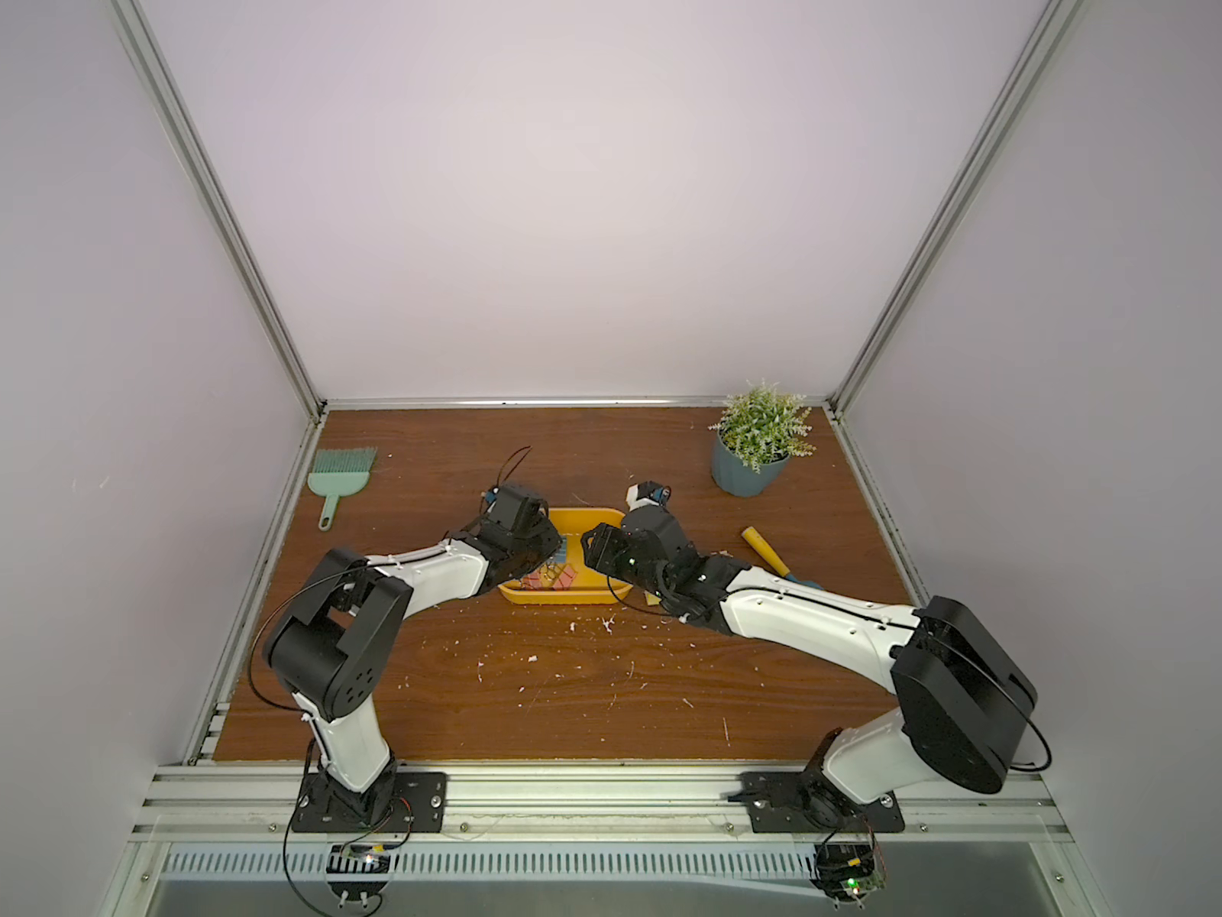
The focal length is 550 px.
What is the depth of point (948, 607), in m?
0.47
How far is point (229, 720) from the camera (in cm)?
83.2
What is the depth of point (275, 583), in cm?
97.6
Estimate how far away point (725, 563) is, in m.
0.64
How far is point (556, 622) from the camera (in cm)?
91.5
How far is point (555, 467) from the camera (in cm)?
112.6
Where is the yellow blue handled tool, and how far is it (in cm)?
(751, 535), 99.9 cm
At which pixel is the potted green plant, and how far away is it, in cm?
(759, 429), 95.7 cm
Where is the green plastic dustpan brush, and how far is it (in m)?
(337, 472), 1.122 m
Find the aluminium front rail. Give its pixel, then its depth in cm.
(589, 798), 76.2 cm
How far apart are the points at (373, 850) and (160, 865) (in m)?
0.27
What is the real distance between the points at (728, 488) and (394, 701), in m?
0.69
